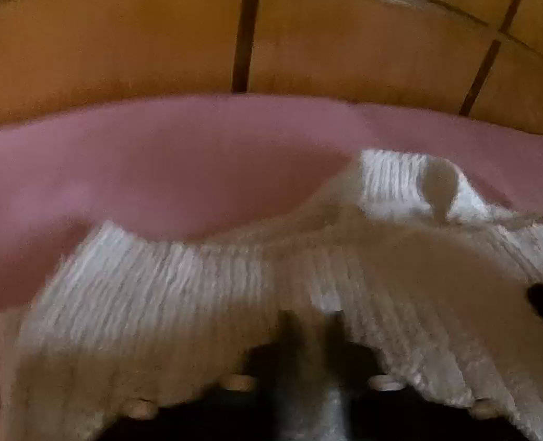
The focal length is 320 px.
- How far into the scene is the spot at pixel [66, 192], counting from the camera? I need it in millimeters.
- Somewhere near 219 millimeters.
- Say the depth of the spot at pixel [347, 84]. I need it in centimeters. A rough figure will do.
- Somewhere near 42 centimeters.
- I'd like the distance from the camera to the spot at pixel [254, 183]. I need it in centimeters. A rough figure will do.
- About 25 centimeters from the camera.
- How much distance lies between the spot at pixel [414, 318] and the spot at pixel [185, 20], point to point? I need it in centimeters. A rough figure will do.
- approx 36 centimeters
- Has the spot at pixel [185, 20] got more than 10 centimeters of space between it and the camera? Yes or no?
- Yes.
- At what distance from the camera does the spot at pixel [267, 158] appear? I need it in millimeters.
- The spot at pixel [267, 158] sits about 273 millimeters away.
